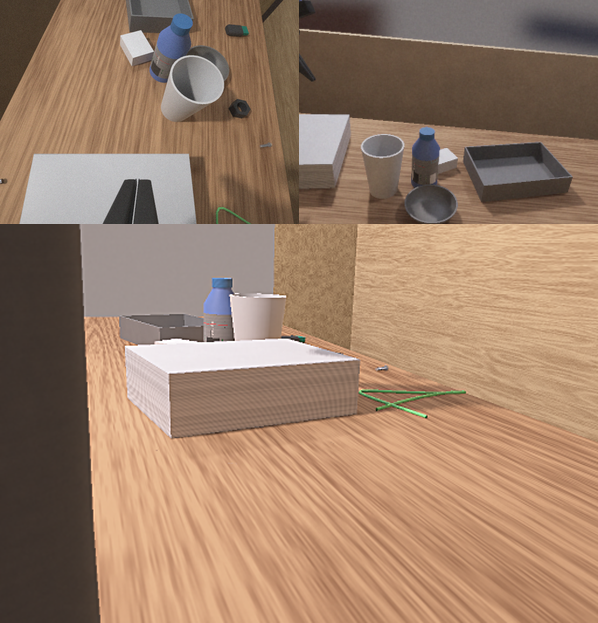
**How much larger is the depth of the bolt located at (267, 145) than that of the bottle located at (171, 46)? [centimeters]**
6.4

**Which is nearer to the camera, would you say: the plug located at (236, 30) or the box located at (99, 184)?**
box

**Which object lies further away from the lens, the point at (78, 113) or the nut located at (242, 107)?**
nut located at (242, 107)

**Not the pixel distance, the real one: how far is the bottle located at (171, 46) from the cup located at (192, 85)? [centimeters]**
7.7

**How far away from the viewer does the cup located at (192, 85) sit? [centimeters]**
32.0

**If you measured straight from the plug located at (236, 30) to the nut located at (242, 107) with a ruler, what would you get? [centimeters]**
20.4

